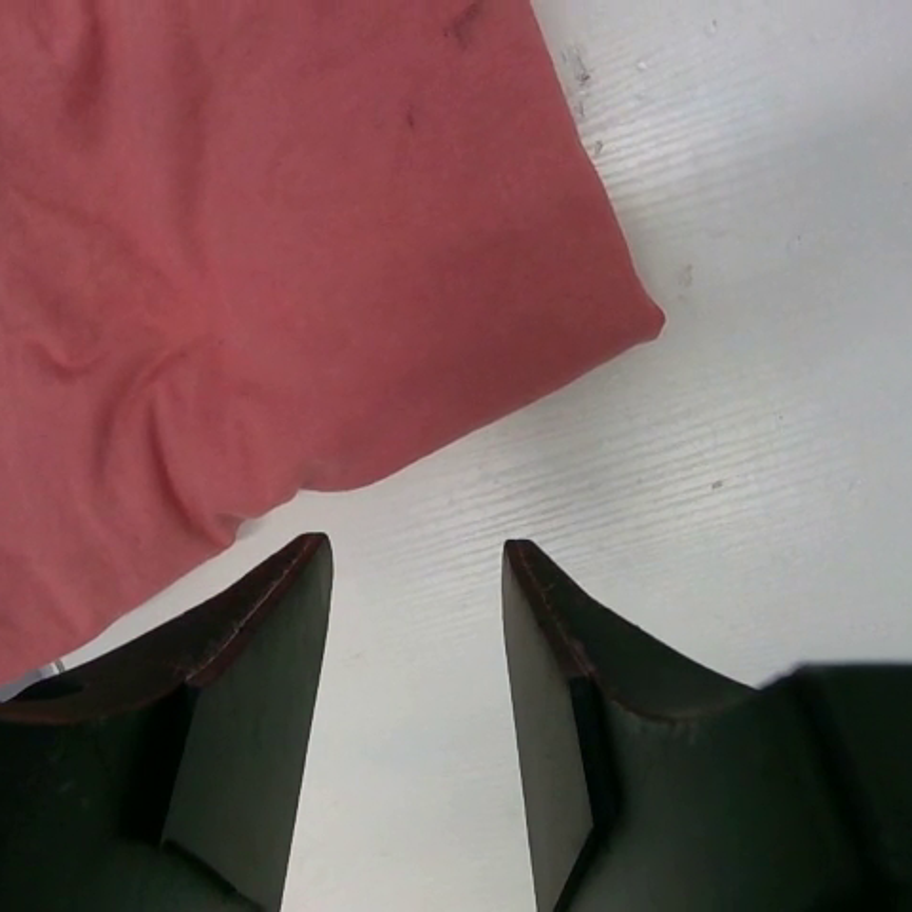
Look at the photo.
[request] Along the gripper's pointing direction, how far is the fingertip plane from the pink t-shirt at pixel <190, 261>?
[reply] 12.5 cm
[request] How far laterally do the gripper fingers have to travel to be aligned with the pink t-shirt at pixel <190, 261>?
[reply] Left 7.8 cm
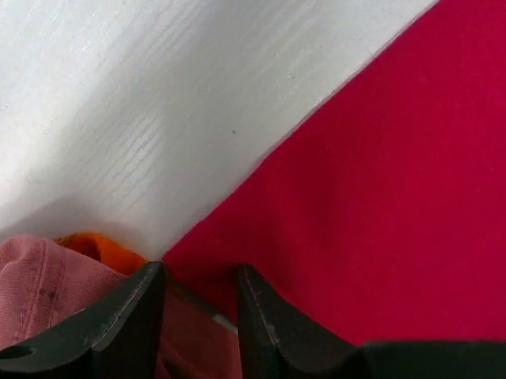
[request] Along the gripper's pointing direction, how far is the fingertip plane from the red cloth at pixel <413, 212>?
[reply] 0.9 cm
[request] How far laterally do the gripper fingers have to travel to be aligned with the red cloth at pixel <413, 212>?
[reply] Right 6.8 cm
